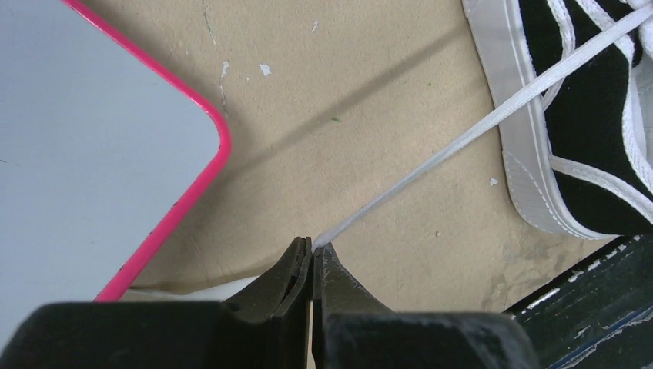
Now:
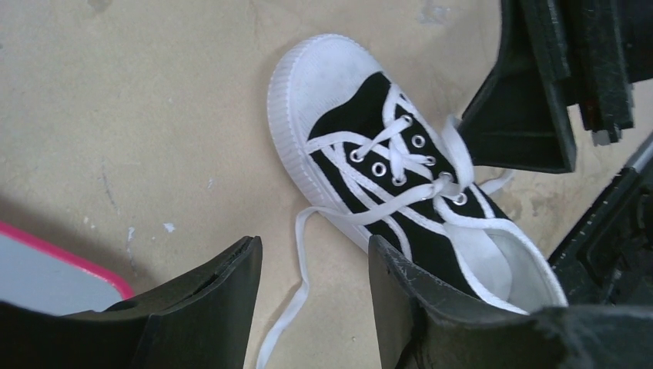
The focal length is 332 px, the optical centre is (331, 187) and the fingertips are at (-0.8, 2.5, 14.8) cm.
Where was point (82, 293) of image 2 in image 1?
[180, 113]
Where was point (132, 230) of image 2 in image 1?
[227, 65]
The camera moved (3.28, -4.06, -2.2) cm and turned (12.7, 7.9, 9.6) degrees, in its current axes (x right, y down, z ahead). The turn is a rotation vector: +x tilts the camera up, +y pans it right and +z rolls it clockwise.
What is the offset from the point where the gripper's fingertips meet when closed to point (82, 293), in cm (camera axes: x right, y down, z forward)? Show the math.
In image 1: (180, 113)
Lens distortion: small
Corrected for the turn = (180, 113) rotated by (-12.7, -7.9, -9.6) degrees = (119, 216)
Shift in y = 216 - 293 = -77 px
Pixels from centre = 216 - 187 = 29 px
Depth = (focal length × move down - pixels from centre × move ahead) / shift = (332 × (-4.06) - 29 × (-2.2)) / (-77) = (-1347.92 - (-63.8)) / (-77) = -1284.12 / (-77) = 16.7 cm
Right of the camera ≈ -12.7 cm
Down from the camera ≈ 5.4 cm
From the fingertips = (right, down, depth) - fingertips = (-12.7, 5.4, 16.7) - (-0.8, 2.5, 14.8) = (-11.9, 2.9, 1.9) cm
Is that point where the fingertips would close? no
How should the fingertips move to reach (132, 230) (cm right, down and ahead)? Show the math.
In image 1: (227, 65)
Lens distortion: small
Corrected for the turn = (227, 65) rotated by (-12.7, -7.9, -9.6) degrees = (168, 161)
Shift in y = 161 - 230 = -69 px
Pixels from centre = 161 - 187 = -26 px
Depth = (focal length × move down - pixels from centre × move ahead) / shift = (332 × (-4.06) - (-26) × (-2.2)) / (-69) = (-1347.92 - 57.2) / (-69) = -1405.12 / (-69) = 20.4 cm
Right of the camera = (x - centre x) × depth / focal length = (132 - 331) × 20.4 / 332 = -12.2 cm
Down from the camera = (y - centre y) × depth / focal length = (230 - 187) × 20.4 / 332 = 2.6 cm
From the fingertips = (right, down, depth) - fingertips = (-12.2, 2.6, 20.4) - (-0.8, 2.5, 14.8) = (-11.4, 0.1, 5.6) cm
Is that point where the fingertips would close? no
